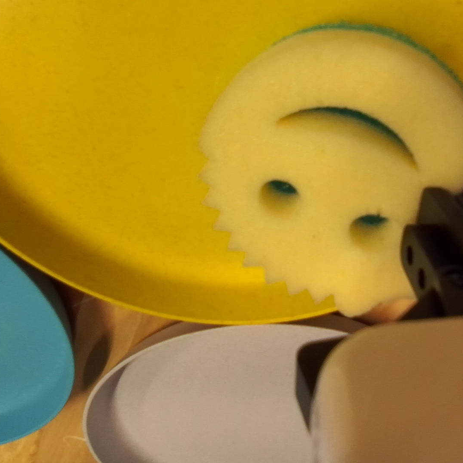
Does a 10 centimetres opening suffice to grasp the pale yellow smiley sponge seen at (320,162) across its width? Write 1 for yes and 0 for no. 1
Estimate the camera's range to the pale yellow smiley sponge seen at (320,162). roughly 0.156 metres
